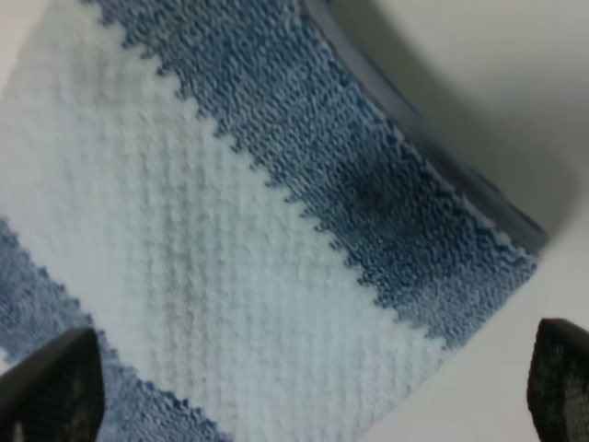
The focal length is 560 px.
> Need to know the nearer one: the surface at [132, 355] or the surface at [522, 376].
surface at [132, 355]
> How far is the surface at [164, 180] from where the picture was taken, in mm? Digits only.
188
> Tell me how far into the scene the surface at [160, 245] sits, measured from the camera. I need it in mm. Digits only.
197
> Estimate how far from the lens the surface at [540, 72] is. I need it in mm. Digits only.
200
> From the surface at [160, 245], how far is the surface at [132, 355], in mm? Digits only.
47
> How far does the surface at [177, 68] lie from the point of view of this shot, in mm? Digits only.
177
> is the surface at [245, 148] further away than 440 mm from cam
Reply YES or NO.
NO
